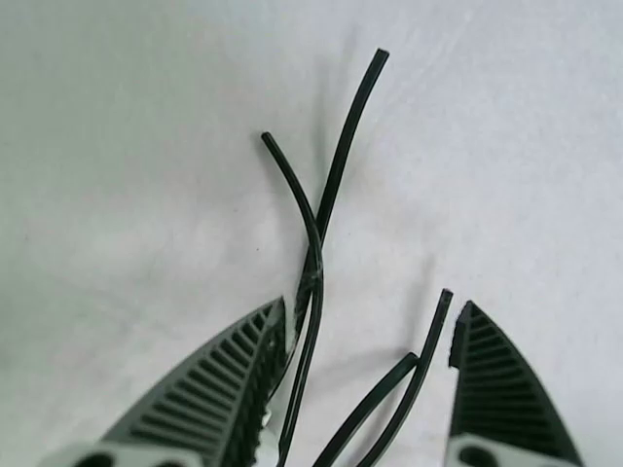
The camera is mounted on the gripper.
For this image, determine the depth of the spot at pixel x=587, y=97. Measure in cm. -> about 18.6 cm
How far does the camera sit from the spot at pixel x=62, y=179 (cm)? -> about 15.4 cm
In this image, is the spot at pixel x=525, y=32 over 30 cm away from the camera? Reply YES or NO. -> NO
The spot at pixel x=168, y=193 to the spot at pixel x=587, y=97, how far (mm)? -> about 176 mm
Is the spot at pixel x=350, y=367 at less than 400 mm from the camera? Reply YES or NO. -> YES
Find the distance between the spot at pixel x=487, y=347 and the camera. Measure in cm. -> about 10.2 cm
